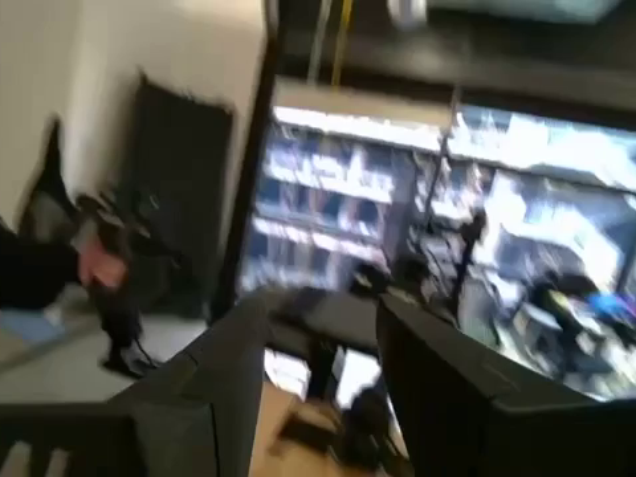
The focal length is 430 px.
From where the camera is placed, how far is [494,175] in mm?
3633

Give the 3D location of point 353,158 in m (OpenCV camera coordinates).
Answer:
(0.297, -0.696, 3.786)

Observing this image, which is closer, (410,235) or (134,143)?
(134,143)

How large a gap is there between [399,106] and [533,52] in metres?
1.033

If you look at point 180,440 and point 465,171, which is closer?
point 180,440

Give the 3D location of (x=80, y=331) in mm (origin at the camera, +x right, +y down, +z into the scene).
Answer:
(-1636, 643, 2827)

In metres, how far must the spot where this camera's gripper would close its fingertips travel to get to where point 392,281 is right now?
0.641

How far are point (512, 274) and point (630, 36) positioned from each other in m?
1.925

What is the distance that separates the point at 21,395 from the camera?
2082mm

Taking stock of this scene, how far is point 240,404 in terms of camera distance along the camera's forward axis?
0.235 feet

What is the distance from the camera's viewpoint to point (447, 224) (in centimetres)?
375.6

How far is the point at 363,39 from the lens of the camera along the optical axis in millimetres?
3485

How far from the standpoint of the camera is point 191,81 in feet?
10.802

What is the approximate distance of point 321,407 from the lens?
1079 mm

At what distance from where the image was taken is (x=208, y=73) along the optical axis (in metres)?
3.368

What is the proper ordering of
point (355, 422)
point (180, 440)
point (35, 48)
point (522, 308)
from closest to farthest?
point (180, 440)
point (355, 422)
point (35, 48)
point (522, 308)

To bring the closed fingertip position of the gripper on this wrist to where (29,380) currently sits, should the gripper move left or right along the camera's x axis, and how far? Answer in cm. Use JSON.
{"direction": "left", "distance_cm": 157.5}

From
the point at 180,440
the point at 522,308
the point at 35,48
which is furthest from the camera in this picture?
the point at 522,308

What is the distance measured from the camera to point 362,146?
3.759m

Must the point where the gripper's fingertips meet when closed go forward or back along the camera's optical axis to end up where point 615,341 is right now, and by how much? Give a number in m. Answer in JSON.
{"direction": "forward", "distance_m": 2.172}

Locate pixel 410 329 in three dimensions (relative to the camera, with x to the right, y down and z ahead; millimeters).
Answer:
(18, 18, 87)

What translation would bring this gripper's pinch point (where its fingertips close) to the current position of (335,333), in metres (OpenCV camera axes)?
(0.047, 0.249, 1.119)

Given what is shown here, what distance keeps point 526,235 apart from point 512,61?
4.489 feet

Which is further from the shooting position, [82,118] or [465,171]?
[465,171]

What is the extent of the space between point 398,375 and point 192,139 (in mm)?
3418

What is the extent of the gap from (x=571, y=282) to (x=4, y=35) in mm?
4290

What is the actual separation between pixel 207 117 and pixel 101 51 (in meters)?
0.870
